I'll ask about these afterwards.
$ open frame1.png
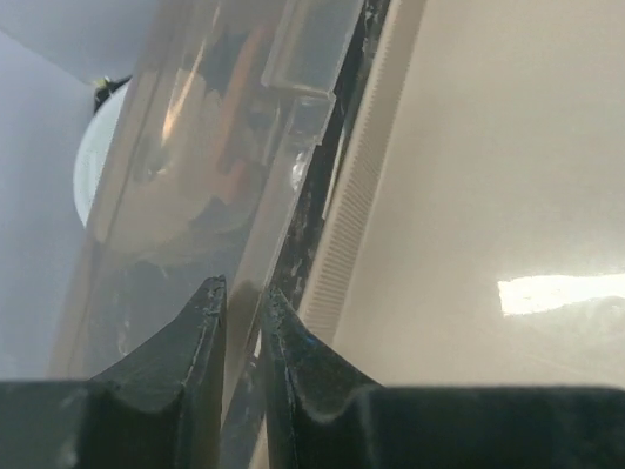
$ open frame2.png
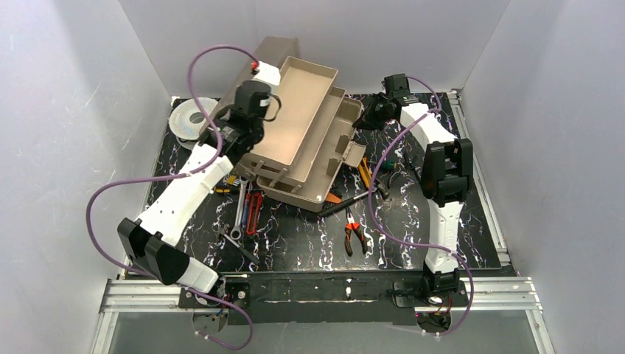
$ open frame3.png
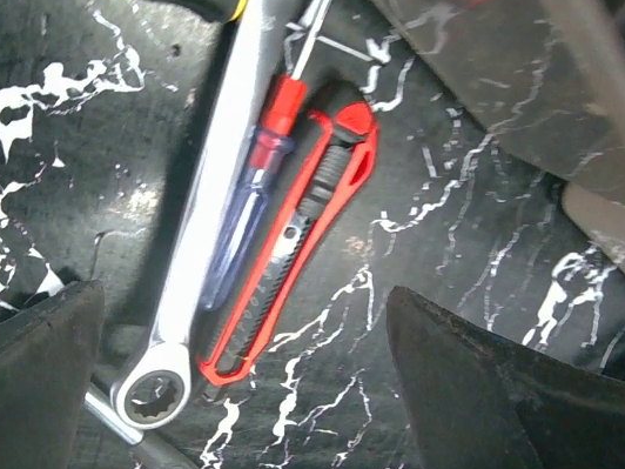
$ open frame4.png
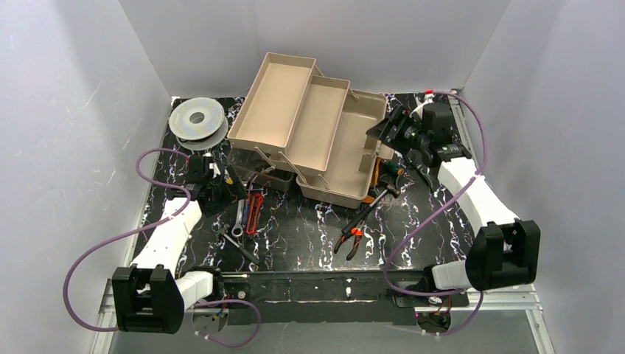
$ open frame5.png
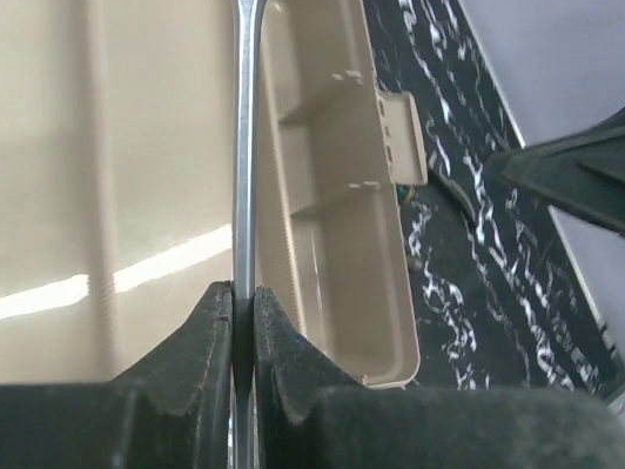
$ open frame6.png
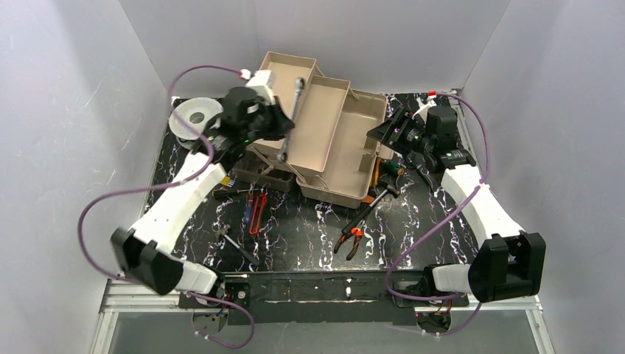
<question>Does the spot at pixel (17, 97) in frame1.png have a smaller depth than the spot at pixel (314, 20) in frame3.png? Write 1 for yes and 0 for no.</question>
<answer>0</answer>
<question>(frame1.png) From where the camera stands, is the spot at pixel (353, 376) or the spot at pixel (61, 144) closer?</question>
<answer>The spot at pixel (353, 376).</answer>
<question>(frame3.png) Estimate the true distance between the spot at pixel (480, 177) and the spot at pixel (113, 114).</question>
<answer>18.7 cm.</answer>
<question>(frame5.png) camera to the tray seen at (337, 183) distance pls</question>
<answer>47.5 cm.</answer>
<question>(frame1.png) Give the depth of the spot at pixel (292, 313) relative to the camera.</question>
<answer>11.7 cm.</answer>
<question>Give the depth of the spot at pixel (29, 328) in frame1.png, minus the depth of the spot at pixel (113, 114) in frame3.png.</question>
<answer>34.2 cm.</answer>
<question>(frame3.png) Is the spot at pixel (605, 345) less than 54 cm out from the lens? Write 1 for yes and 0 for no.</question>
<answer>1</answer>
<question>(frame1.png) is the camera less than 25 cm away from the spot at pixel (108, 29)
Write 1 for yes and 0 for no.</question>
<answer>0</answer>
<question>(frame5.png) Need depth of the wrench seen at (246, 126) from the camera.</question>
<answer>13.5 cm.</answer>
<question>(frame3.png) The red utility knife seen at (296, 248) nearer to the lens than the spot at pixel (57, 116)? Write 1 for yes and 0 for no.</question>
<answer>0</answer>
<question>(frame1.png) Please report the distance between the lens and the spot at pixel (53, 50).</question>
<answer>59.4 cm.</answer>
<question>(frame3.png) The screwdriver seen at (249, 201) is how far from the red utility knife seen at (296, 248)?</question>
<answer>3.2 cm.</answer>
